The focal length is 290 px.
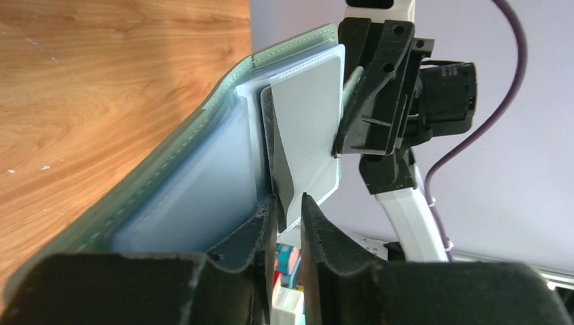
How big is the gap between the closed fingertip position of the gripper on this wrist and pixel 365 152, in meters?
0.097

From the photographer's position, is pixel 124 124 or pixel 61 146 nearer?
pixel 61 146

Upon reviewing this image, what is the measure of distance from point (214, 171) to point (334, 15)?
0.603 meters

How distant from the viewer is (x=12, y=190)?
0.803ft

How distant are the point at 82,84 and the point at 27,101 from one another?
5.3cm

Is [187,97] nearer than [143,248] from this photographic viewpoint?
No

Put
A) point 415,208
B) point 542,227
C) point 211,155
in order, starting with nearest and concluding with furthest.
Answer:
point 211,155 → point 415,208 → point 542,227

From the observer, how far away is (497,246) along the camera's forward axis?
2.439 feet

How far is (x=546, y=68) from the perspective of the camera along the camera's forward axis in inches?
21.83

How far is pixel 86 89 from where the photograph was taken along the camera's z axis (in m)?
0.296

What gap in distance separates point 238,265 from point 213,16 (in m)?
0.519

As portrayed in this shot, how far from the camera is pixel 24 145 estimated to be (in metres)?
0.249

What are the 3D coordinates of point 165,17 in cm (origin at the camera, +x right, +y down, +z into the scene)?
(-16.9, -19.7, 38.6)

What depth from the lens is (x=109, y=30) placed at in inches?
12.21

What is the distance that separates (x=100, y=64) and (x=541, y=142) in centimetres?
79.5

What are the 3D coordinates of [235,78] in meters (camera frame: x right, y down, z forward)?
(-0.025, -0.038, 0.129)

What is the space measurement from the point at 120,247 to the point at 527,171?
804 millimetres

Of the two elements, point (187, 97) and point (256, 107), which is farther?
point (187, 97)

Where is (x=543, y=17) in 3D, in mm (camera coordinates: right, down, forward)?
(454, -267, 524)

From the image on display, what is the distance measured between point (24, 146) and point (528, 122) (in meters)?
0.808

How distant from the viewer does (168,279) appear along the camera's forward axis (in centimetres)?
3.2

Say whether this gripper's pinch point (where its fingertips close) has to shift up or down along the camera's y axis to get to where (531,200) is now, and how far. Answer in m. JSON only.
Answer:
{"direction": "down", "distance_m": 0.065}

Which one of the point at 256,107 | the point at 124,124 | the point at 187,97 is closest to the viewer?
the point at 256,107

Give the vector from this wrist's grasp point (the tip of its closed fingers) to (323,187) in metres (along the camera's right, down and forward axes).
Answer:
(0.021, -0.004, 0.031)

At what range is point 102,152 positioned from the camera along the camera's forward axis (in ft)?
1.058

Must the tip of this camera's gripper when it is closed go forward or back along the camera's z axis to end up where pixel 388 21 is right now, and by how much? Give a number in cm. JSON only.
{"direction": "forward", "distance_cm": 6.8}

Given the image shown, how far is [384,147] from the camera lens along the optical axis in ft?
0.762
